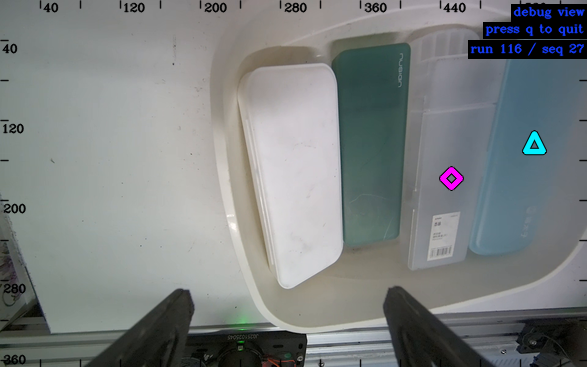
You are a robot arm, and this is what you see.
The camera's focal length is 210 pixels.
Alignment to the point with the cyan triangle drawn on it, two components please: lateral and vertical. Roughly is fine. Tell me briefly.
Just 25 cm to the right and 3 cm up.
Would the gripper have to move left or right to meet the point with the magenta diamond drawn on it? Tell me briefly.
Easy: right.
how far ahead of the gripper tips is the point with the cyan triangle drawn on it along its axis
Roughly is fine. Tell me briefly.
14 cm or so.
